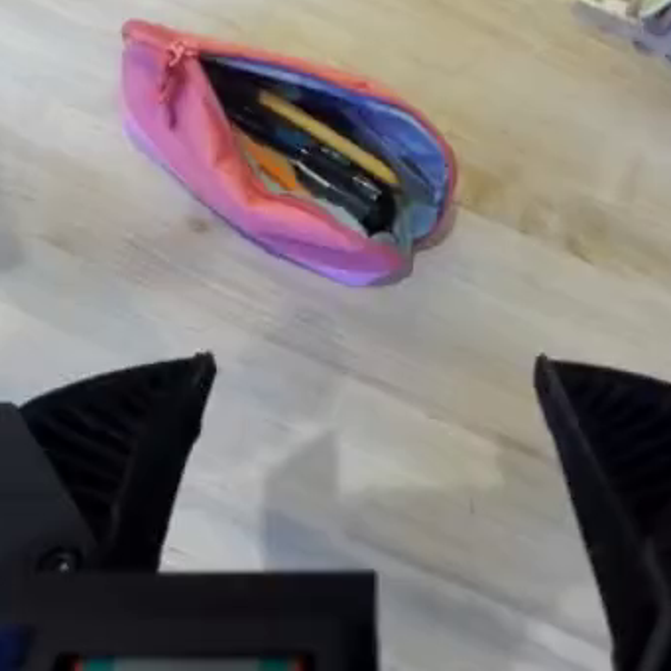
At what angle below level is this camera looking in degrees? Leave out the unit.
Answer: 79
